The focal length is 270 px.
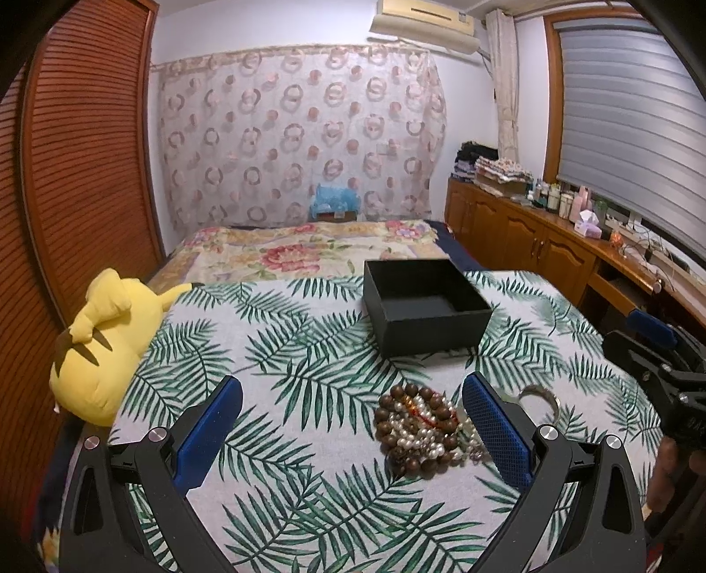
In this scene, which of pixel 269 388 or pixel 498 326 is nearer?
pixel 269 388

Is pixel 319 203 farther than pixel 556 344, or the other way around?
pixel 319 203

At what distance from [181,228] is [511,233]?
8.197 feet

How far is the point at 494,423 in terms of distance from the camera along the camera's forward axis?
0.08 meters

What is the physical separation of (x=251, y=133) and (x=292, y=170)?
449 mm

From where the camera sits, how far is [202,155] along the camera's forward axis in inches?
64.63

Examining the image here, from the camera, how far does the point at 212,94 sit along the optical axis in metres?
1.39

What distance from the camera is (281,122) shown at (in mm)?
1657

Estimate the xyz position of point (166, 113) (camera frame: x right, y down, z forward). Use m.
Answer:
(-1.459, -1.462, 1.364)

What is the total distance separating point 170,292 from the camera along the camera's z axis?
623 mm

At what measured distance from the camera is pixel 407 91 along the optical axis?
1.64 m

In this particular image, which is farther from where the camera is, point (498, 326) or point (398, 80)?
point (398, 80)

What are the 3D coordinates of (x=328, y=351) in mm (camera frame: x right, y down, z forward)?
(-27, 58, 303)

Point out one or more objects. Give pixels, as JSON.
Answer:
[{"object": "yellow plush toy", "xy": [104, 344]}]

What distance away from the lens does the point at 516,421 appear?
0.07 meters

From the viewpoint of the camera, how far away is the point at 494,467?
183 millimetres

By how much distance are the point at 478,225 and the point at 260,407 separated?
1981mm

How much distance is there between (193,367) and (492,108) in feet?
8.79
